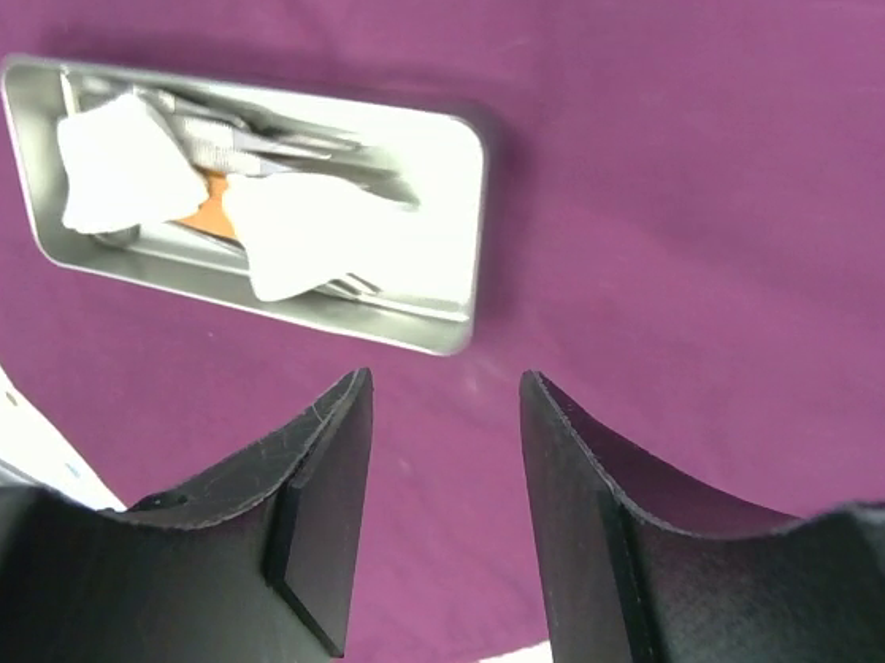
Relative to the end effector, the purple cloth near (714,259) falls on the right.
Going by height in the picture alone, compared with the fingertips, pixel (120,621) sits lower.
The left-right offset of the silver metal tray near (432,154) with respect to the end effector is 0.5 cm left.
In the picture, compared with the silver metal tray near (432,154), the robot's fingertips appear lower.
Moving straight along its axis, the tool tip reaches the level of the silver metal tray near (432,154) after 10.3 cm.
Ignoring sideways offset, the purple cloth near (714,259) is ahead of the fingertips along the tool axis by 6.7 cm.
